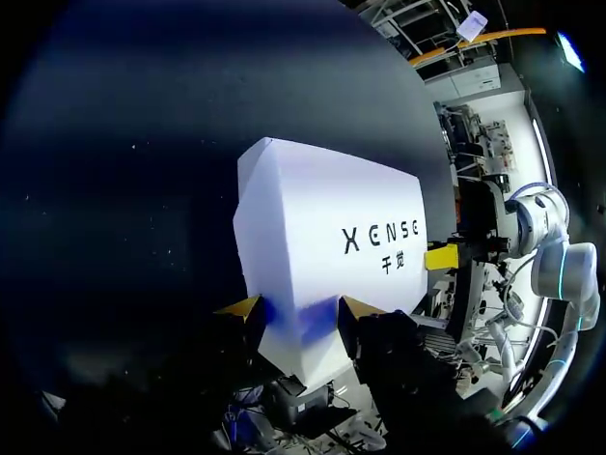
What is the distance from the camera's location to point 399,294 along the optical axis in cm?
16.6

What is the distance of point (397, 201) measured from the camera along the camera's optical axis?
6.62 inches

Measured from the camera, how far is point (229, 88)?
0.408 feet

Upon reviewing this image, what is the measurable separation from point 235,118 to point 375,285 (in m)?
0.16

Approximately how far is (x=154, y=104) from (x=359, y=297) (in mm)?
194

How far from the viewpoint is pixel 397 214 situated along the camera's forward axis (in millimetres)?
167

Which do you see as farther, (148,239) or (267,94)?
(267,94)

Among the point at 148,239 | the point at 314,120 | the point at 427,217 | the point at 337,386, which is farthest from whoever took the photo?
the point at 337,386

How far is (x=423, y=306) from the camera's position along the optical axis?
163.0 cm

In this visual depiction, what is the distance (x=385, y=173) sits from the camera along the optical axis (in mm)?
161

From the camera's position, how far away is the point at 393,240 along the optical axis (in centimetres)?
16.1

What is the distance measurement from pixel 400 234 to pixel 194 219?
0.544 feet

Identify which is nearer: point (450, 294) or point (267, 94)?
point (267, 94)

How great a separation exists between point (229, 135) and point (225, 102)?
0.095 feet

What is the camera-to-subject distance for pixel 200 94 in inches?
4.37

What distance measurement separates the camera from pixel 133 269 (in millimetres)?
87

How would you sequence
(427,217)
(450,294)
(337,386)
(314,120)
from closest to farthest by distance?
(314,120) → (427,217) → (337,386) → (450,294)

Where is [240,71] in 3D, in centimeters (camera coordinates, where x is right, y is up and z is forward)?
(-5.2, 13.1, 12.9)

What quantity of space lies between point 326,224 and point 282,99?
122 millimetres

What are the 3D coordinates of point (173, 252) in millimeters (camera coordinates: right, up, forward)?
(-77, -15, 104)

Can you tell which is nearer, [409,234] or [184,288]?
[184,288]

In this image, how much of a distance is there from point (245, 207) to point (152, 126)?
8.6 cm

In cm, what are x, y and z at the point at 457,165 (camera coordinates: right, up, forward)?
(316.9, 124.7, 314.7)
